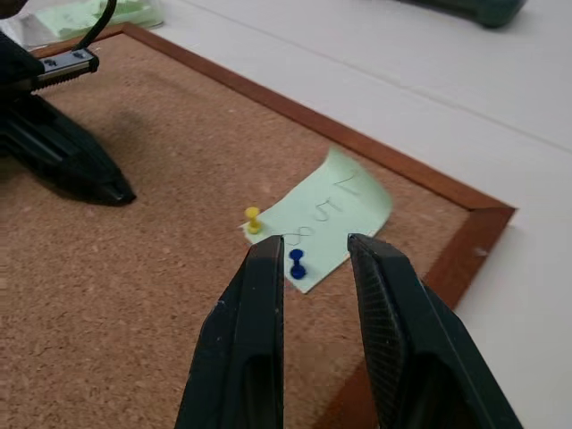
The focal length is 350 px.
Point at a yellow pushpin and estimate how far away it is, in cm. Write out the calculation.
Location: (255, 225)
Endpoints: (251, 206), (255, 233)
Size in pixels = sqrt((255 - 251)^2 + (233 - 206)^2) = 27 px
Physical size ≈ 1.4 cm
Depth = focal length * physical size / size in pixels = 350 * 1.4 / 27 = 18.1 cm
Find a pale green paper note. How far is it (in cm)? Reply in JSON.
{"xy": [338, 201], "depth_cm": 19.3}
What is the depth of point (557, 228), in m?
0.20
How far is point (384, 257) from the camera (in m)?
0.08
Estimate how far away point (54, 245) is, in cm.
17.3
